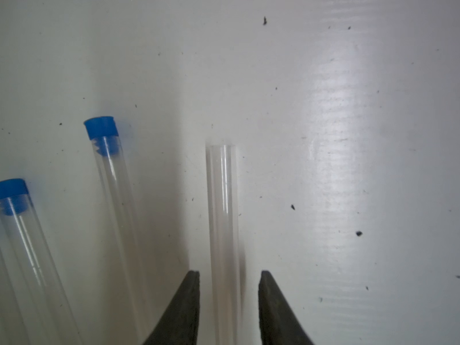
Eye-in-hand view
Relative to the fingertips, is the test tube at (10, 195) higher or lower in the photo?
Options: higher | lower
higher

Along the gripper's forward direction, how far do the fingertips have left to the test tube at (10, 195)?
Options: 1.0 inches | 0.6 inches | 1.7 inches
1.7 inches

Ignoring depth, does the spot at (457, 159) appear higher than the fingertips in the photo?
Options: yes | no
yes

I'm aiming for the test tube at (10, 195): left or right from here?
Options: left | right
left

